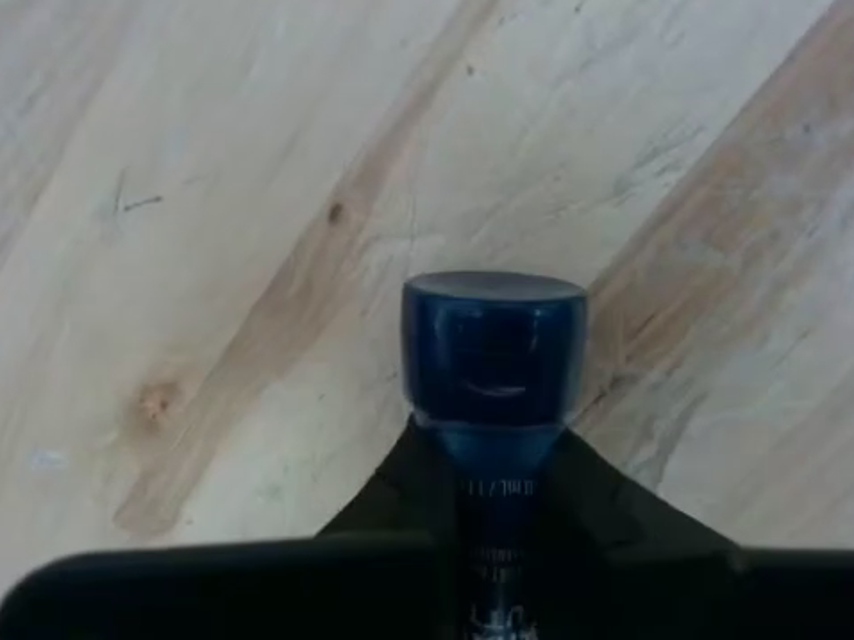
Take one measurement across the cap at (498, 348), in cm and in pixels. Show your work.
Actual size ≈ 2.5 cm
Opposite edges: (402, 348), (581, 348)
Size in the image = 581 − 402 = 179 px
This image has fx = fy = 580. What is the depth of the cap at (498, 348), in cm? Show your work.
Depth = focal length × actual size ÷ size in the image = 580 × 2.5 ÷ 179 = 8.1 cm
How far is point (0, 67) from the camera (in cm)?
9.7
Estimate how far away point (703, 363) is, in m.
0.10
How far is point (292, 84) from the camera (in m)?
0.09
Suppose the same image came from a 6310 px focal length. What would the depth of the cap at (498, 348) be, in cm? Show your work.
Depth = focal length × actual size ÷ size in the image = 6310 × 2.5 ÷ 179 = 88.1 cm
